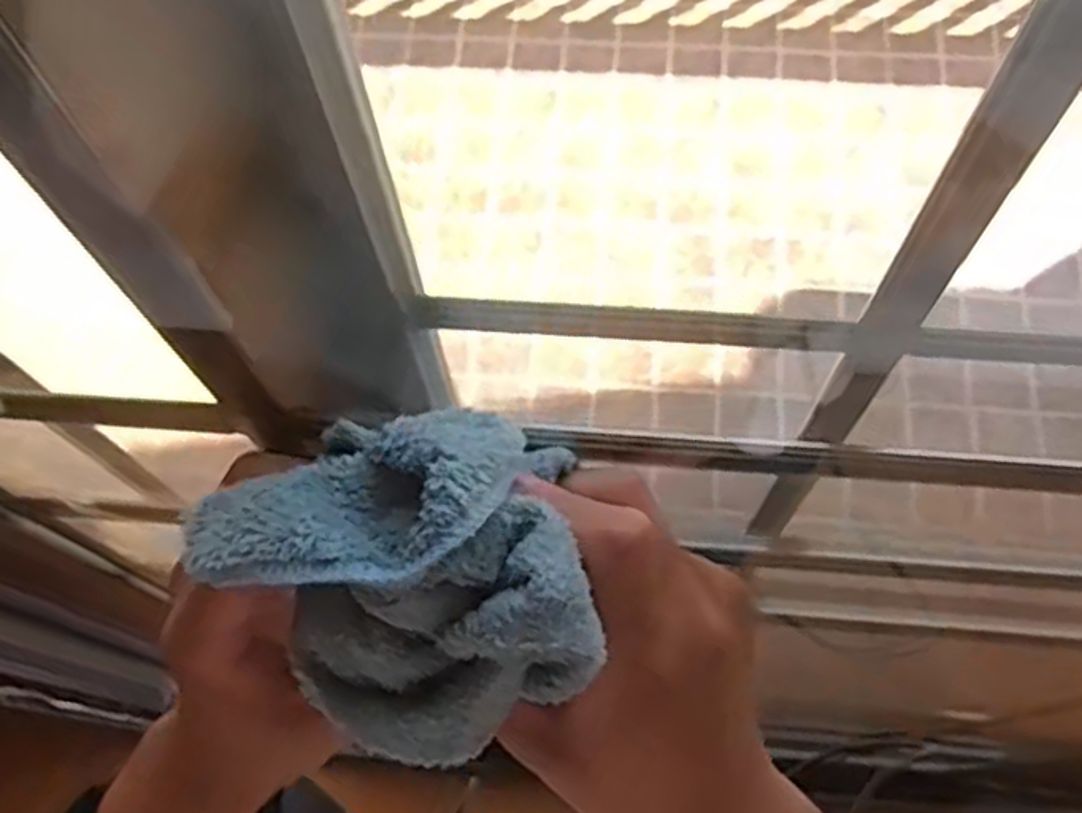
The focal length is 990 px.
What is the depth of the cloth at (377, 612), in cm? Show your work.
Endpoints: (183, 570), (584, 570)
Real size ≈ 10.2 cm
Apparent size = 584 - 183 = 401 px
Depth = focal length * real size / apparent size = 990 * 10.2 / 401 = 25.2 cm
